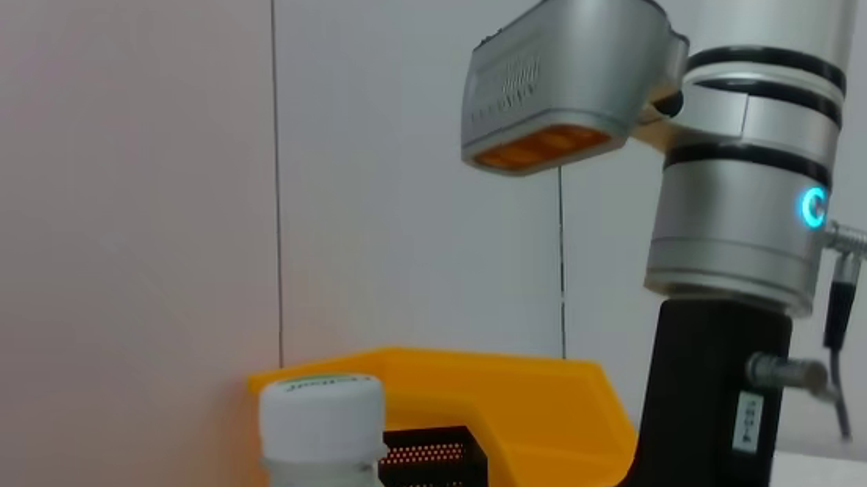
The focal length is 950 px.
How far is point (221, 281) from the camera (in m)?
0.627
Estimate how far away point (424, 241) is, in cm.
81.5
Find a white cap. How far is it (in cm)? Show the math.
Position in the image: (319, 418)
Edges: (261, 418), (384, 418)
Apparent size = 384 − 261 = 123 px
Actual size ≈ 3.1 cm
Depth = focal length × actual size / apparent size = 950 × 3.1 / 123 = 23.9 cm
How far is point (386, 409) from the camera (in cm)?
55.5
